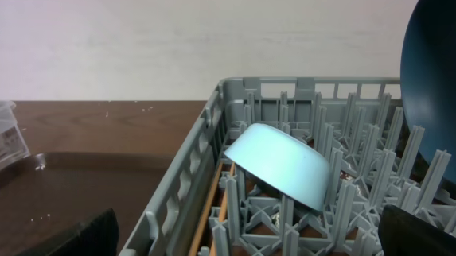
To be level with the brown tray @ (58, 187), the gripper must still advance 229 millimeters.
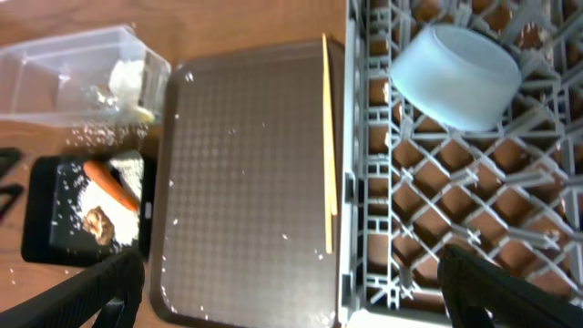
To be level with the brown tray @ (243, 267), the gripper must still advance 241 millimeters.
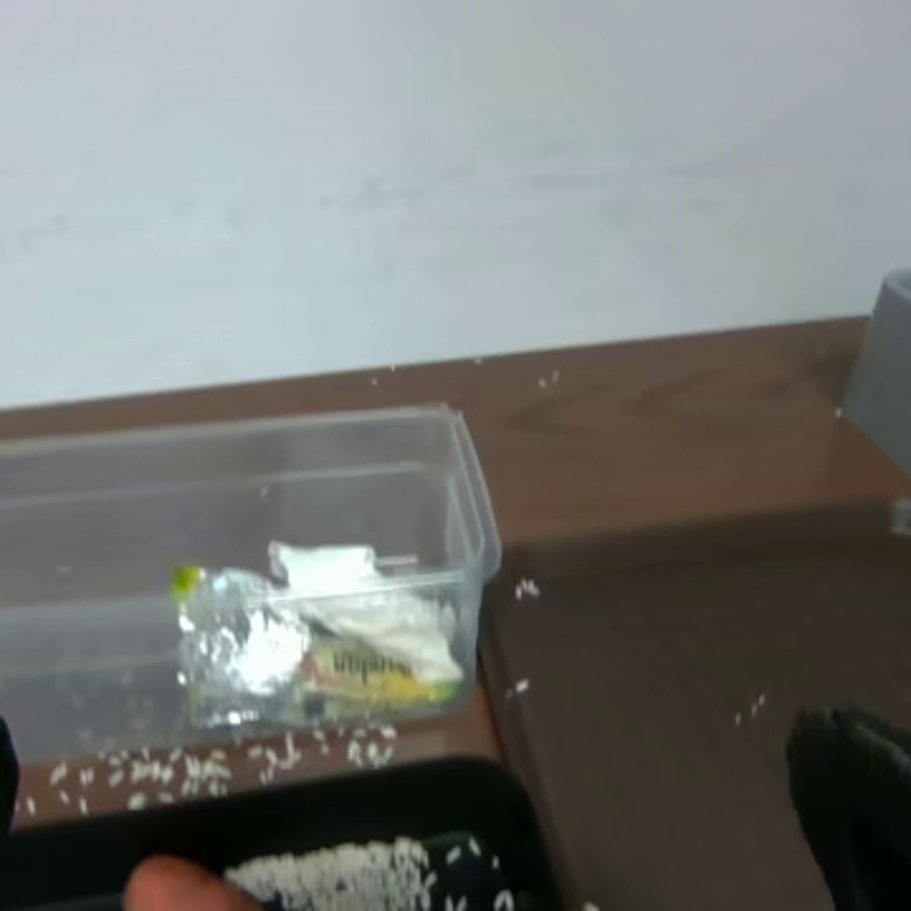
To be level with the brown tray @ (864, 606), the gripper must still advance 282 millimeters.
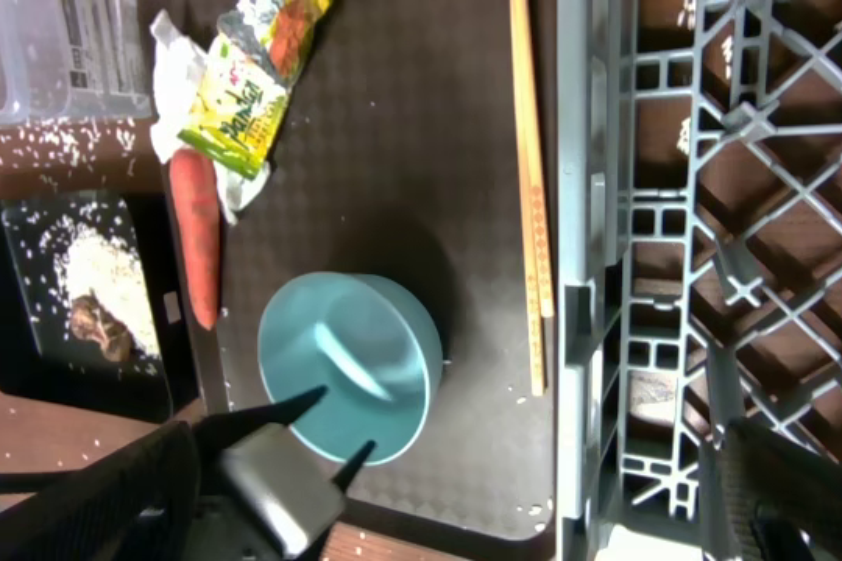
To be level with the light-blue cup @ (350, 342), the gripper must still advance 220 millimeters.
